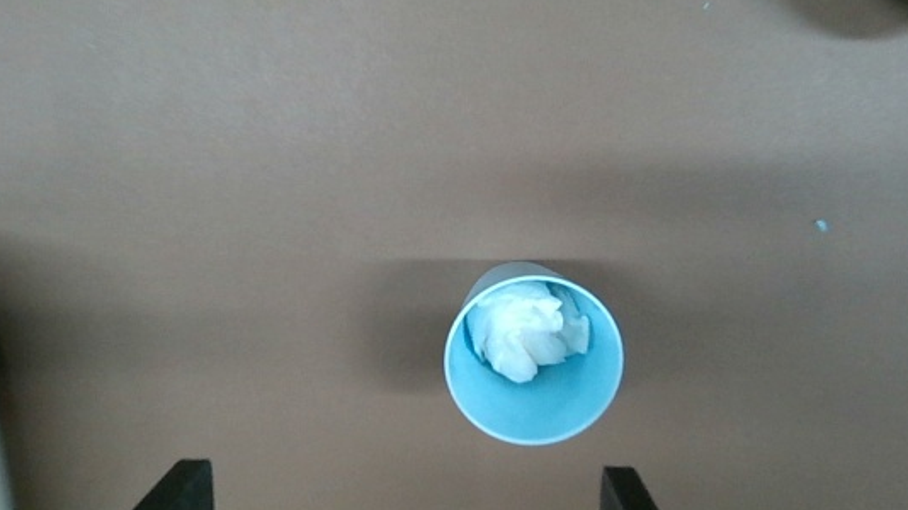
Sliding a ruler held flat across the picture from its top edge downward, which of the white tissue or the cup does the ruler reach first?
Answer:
the white tissue
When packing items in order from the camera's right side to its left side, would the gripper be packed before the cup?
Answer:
no
